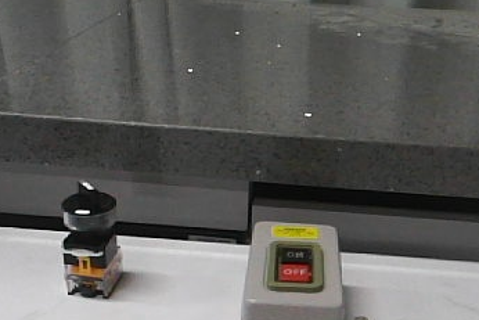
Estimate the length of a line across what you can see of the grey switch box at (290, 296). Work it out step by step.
Physical span ≈ 5.5 cm
Endpoints: (244, 294), (342, 299)
Apparent span = sqrt((342 - 244)^2 + (299 - 294)^2) = 98 px
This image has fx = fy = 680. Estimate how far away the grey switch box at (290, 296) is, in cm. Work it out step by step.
Distance from the camera = focal length * physical span / apparent span = 680 * 5.5 / 98 = 38.2 cm
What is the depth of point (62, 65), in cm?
63.6
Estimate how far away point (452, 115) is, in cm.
55.1
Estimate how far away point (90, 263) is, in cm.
44.8
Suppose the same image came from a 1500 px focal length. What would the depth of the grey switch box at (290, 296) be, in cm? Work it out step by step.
Distance from the camera = focal length * physical span / apparent span = 1500 * 5.5 / 98 = 84.2 cm
